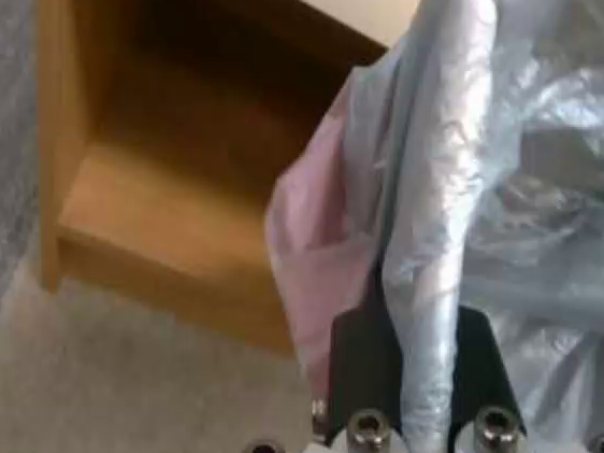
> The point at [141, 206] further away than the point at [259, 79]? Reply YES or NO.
NO.
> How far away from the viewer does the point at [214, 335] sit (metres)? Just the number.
0.493
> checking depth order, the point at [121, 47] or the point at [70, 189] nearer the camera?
point at [70, 189]
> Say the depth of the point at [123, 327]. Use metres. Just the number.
0.468
